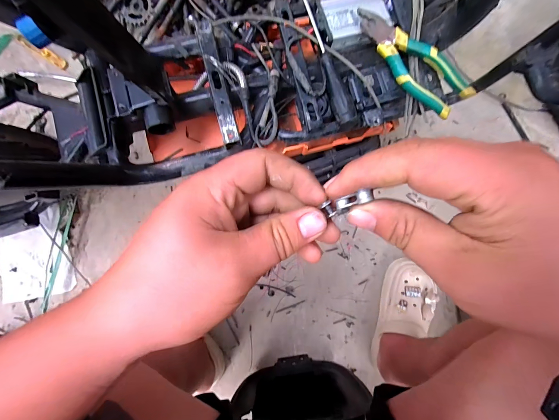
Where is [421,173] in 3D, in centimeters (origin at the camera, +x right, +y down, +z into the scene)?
(5.9, -1.5, 11.7)

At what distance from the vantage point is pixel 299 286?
677 mm

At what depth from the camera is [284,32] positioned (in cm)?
41.8

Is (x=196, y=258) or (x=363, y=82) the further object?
(x=363, y=82)

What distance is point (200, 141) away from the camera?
19.26 inches

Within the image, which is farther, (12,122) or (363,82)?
(12,122)

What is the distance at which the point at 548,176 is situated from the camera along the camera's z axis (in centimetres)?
10.3

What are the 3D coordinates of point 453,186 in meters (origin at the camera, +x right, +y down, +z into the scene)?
(0.070, -0.009, 0.112)

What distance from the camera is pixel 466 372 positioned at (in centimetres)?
28.2

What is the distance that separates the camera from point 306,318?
2.202ft

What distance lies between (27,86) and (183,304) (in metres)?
0.505

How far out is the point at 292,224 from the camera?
0.505 feet

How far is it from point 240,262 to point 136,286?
51mm

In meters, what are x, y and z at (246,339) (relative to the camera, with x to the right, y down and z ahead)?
(-0.077, 0.308, 0.668)

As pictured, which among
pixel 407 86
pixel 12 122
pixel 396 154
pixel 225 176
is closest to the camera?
pixel 396 154

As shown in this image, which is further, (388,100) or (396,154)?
(388,100)

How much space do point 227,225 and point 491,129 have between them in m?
0.822

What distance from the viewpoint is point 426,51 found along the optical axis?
1.243ft

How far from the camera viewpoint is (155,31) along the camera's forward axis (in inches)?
28.17

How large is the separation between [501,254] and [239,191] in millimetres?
119

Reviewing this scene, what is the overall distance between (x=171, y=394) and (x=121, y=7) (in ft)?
2.752

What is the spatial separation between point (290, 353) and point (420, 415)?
40.0 cm

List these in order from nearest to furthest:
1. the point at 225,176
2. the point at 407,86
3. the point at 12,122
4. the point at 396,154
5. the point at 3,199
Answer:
the point at 396,154
the point at 225,176
the point at 407,86
the point at 3,199
the point at 12,122
